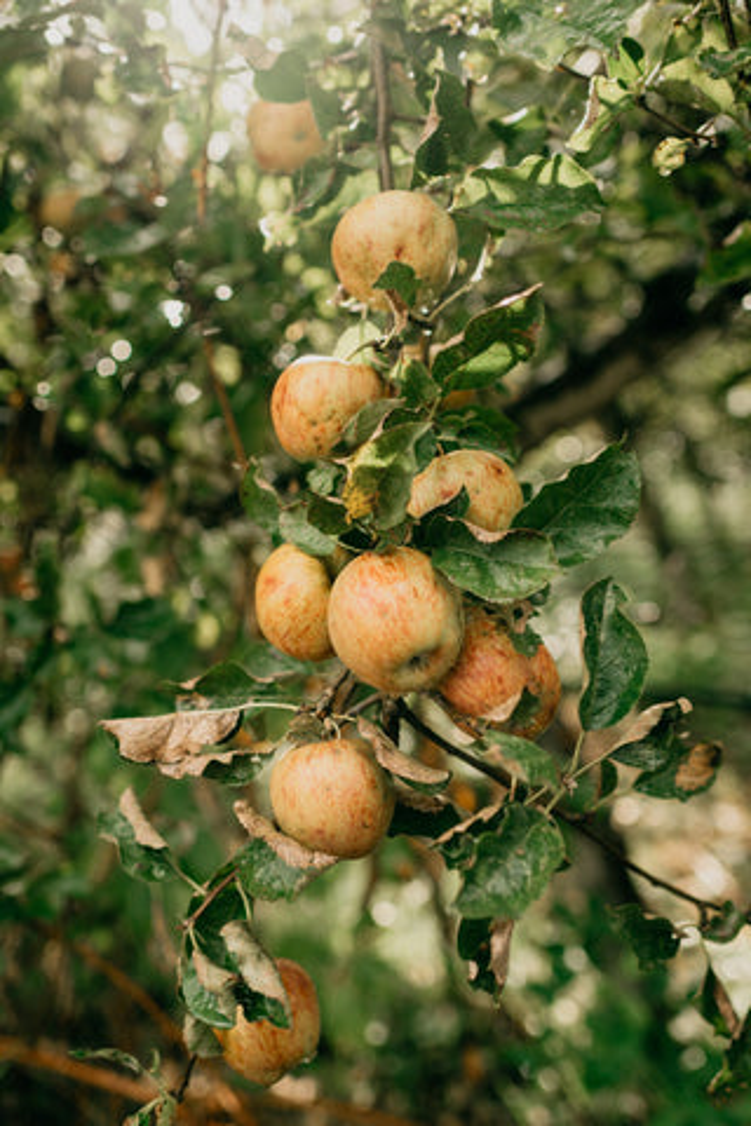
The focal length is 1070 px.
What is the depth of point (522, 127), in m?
0.647
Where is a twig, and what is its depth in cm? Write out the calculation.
Position in the image: (559, 812)
Endpoints: (397, 704), (719, 911)
Apparent span = √((719 - 397)² + (911 - 704)²) = 383 px
Physical span ≈ 19.5 cm
Distance from the camera = focal length · physical span / apparent span = 1070 · 19.5 / 383 = 54.5 cm
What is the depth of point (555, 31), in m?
0.513
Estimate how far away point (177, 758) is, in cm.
50.4
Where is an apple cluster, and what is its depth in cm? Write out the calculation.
Position in the image: (371, 582)
Endpoints: (308, 1054), (393, 195)
Apparent span = √((393 - 308)² + (1054 - 195)²) = 863 px
Physical span ≈ 41.0 cm
Distance from the camera = focal length · physical span / apparent span = 1070 · 41.0 / 863 = 50.8 cm
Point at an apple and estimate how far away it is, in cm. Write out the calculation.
Position in the image: (395, 620)
Endpoints: (364, 552), (425, 688)
Apparent span = √((425 - 364)² + (688 - 552)²) = 149 px
Physical span ≈ 6.7 cm
Distance from the camera = focal length · physical span / apparent span = 1070 · 6.7 / 149 = 48.1 cm
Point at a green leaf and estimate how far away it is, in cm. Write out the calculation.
Position in the image: (609, 658)
Endpoints: (609, 580), (611, 726)
Apparent span = √((611 - 609)² + (726 - 580)²) = 146 px
Physical span ≈ 7.1 cm
Distance from the camera = focal length · physical span / apparent span = 1070 · 7.1 / 146 = 52.0 cm
